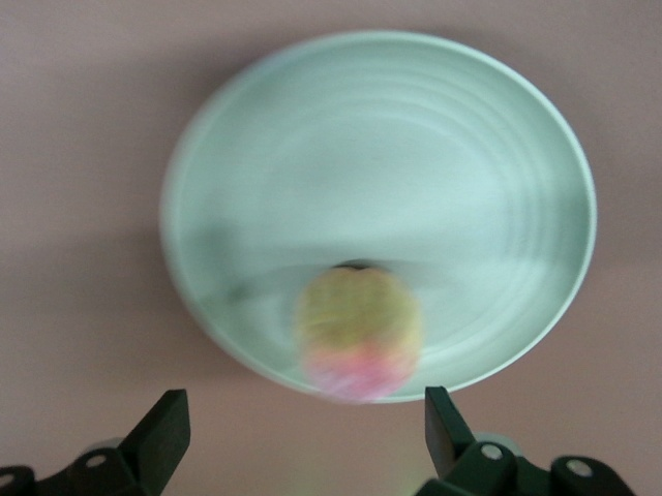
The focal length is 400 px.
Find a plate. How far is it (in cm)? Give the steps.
Location: (396, 150)
Edge pixels: (165, 187), (592, 242)
Span in pixels = sqrt((592 - 165)^2 + (242 - 187)^2) = 431 px
Physical span: about 24.0 cm
Depth = focal length * physical span / span in pixels = 400 * 24.0 / 431 = 22.3 cm
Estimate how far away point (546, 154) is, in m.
0.198
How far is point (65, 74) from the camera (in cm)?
20.8
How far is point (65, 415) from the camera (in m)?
0.367
